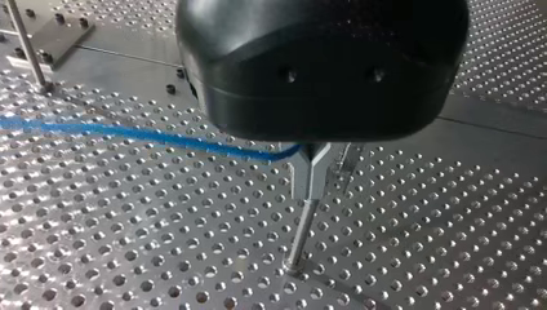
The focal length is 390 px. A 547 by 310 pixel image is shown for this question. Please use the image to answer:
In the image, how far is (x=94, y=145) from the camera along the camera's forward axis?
0.361 metres

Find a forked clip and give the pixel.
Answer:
[310,169]

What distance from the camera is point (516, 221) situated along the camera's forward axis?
1.174ft

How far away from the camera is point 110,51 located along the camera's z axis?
46.1cm

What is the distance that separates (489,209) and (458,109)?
14.8 centimetres

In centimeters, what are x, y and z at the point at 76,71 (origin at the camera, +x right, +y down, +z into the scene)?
(-21.8, -10.0, 43.0)

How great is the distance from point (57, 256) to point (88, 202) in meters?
0.050

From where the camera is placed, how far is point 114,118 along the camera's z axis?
1.274 feet

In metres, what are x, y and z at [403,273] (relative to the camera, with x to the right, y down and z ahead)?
(0.099, 0.086, 0.309)

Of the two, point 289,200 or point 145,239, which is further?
point 289,200

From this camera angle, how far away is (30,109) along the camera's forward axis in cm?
38.3

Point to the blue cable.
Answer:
(128, 132)

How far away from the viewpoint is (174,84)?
1.426 feet

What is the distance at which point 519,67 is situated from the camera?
1.788ft

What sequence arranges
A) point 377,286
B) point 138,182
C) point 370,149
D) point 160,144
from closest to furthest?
point 377,286 < point 138,182 < point 160,144 < point 370,149

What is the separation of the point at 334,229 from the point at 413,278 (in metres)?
0.071

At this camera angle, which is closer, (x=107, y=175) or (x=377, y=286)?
(x=377, y=286)

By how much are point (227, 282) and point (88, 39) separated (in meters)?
0.353

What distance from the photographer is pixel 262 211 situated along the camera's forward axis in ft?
1.092
